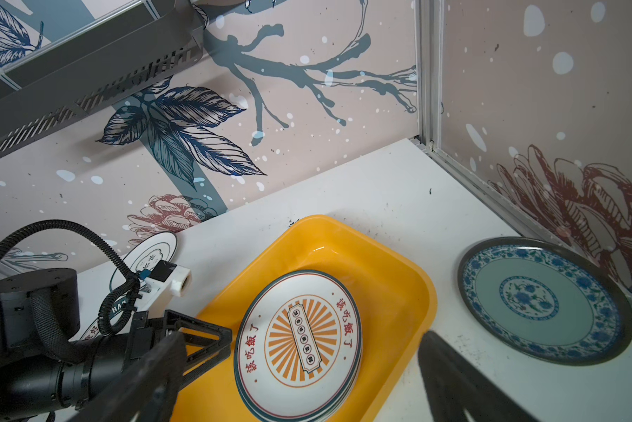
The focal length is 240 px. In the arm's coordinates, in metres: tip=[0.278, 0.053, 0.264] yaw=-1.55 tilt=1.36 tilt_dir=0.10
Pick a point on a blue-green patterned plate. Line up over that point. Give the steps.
Blue-green patterned plate: at (539, 295)
Going straight down, the gripper lands: below the image
Gap right in the image ≈ 0.218 m
Gap up in the image ≈ 0.123 m
Image right, in the arm's axes = (cos(yaw), sin(yaw)) = (cos(-1.55), sin(-1.55)) = (0.021, -1.000)
Image up, in the arm's axes = (-sin(yaw), cos(yaw)) = (1.000, 0.021)
Move = gap right × image right + gap up × image up = 0.218 × (0.021, -1.000) + 0.123 × (1.000, 0.021) = (0.128, -0.215) m
New position = tip + move = (0.278, 0.053) + (0.128, -0.215) = (0.406, -0.162) m
Length of the move = √(0.128² + (-0.215)²) = 0.250 m
Already lined up (within 0.02 m)? 0.250 ≥ 0.02, so no
